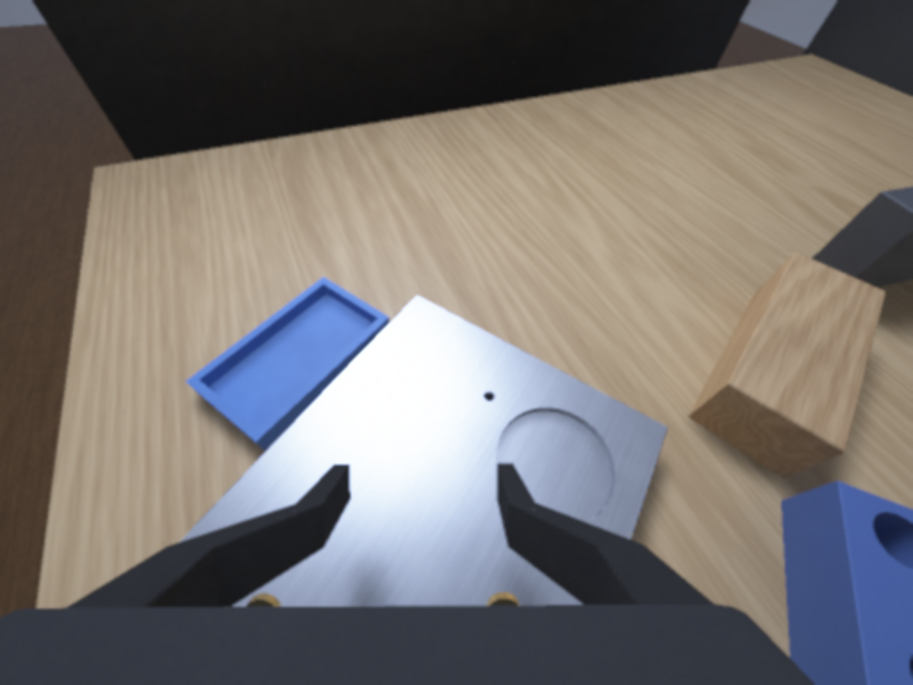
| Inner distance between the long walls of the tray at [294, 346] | 4.5cm |
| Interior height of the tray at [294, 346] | 0.9cm |
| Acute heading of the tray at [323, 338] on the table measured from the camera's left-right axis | 55° |
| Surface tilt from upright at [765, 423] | 0° |
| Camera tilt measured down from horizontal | 54° |
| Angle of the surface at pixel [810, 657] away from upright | 0° |
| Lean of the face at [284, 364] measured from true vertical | 90° |
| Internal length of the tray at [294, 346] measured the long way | 8.5cm |
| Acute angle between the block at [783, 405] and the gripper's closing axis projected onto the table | 49° |
